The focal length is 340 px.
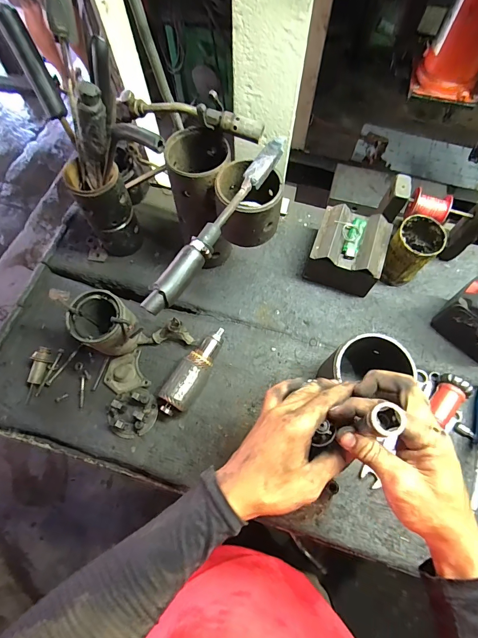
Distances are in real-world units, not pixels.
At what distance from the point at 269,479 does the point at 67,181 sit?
1.685 feet

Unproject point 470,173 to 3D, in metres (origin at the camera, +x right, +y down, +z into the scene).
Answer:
(0.879, -0.553, 1.275)

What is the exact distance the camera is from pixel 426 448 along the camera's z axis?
27.4 centimetres

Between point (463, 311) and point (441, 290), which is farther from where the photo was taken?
point (441, 290)

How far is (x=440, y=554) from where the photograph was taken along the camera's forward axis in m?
0.271

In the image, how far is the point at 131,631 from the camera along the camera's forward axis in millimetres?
269

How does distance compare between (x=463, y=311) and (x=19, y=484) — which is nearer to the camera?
(x=463, y=311)

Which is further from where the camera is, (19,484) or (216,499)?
(19,484)

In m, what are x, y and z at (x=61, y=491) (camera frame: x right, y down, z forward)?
(-0.724, 0.705, 1.382)

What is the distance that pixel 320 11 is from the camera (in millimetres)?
731

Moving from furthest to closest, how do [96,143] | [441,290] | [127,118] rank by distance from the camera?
[441,290] → [127,118] → [96,143]

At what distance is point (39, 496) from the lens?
1346mm

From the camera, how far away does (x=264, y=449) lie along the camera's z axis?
0.990 ft

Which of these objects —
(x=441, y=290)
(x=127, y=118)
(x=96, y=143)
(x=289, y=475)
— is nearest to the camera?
(x=289, y=475)

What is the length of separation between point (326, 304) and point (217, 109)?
358 millimetres

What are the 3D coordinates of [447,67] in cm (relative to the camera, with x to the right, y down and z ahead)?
(38.7, -46.5, 62.3)

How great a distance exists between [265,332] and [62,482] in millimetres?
1274

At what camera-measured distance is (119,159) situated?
0.639 meters

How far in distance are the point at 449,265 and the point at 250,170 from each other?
0.469m

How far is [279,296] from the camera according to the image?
0.625 metres

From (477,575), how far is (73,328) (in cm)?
52.7

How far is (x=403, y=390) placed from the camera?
30.9 cm

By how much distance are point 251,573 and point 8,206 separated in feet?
8.189
